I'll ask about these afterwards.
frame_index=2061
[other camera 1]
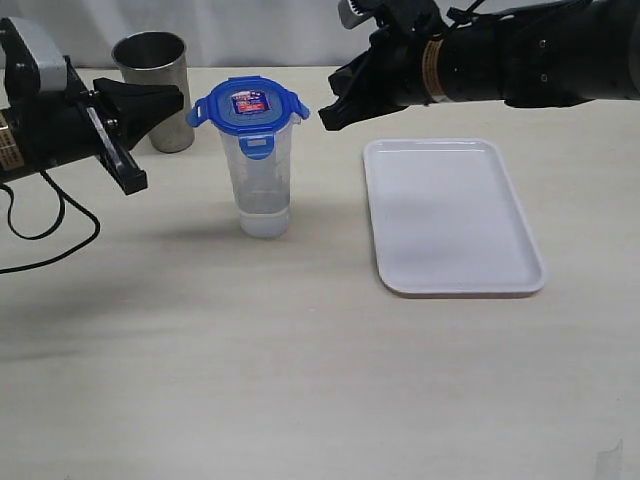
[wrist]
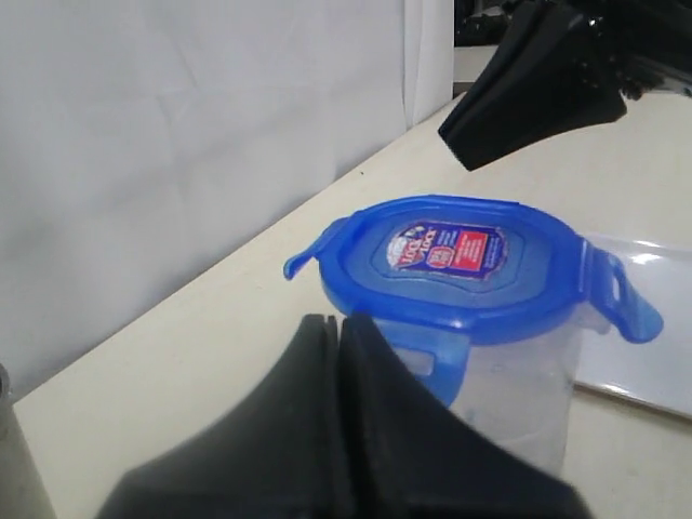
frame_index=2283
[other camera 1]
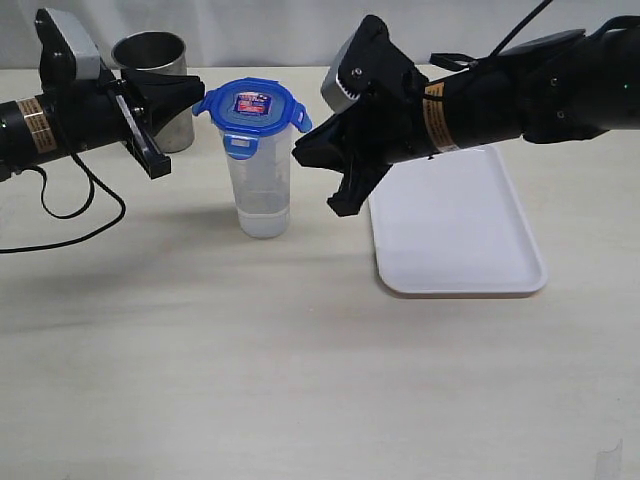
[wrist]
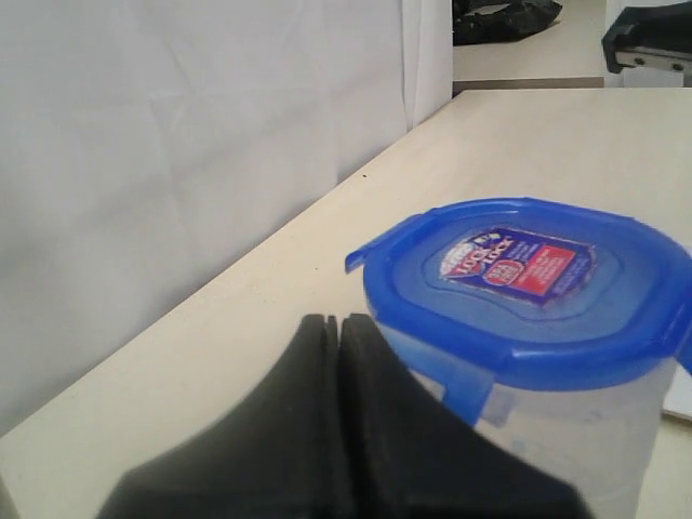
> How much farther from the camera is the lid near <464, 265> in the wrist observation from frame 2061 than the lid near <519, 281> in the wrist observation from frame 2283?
2.7 cm
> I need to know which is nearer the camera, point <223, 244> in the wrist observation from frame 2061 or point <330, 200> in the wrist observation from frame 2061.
point <223, 244> in the wrist observation from frame 2061
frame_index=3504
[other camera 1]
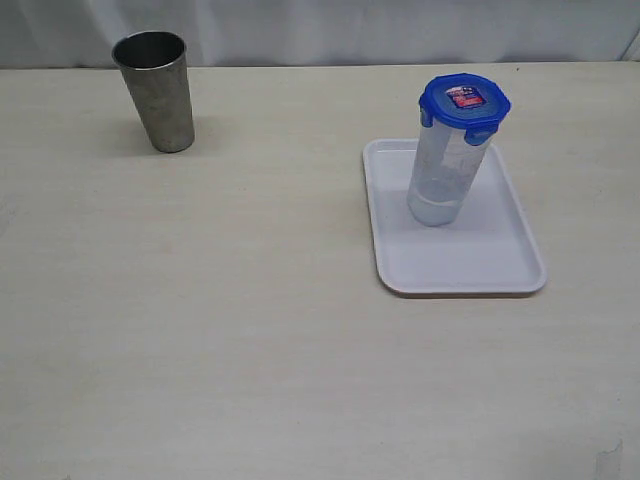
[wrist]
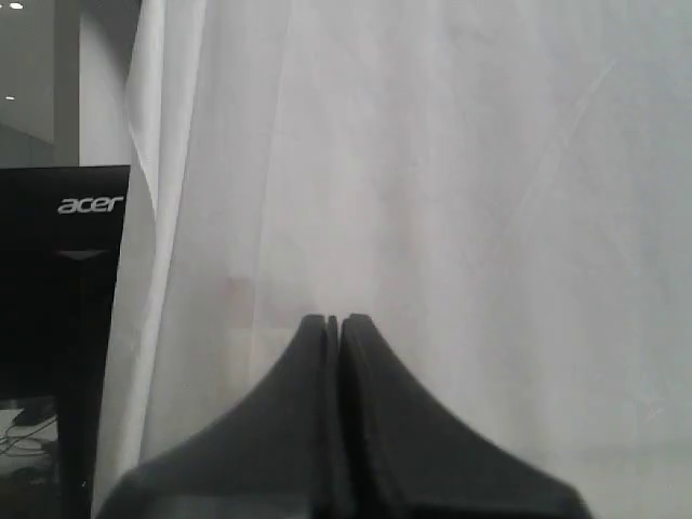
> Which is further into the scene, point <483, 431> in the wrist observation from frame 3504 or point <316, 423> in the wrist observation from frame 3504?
point <483, 431> in the wrist observation from frame 3504
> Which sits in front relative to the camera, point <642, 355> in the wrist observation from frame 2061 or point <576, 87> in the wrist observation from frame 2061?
point <576, 87> in the wrist observation from frame 2061
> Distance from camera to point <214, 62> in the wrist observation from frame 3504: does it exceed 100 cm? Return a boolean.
false
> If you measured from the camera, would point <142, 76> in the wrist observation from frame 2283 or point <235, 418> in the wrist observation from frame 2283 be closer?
point <235, 418> in the wrist observation from frame 2283
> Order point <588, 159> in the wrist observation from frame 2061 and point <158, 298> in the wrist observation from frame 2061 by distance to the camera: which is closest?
point <158, 298> in the wrist observation from frame 2061
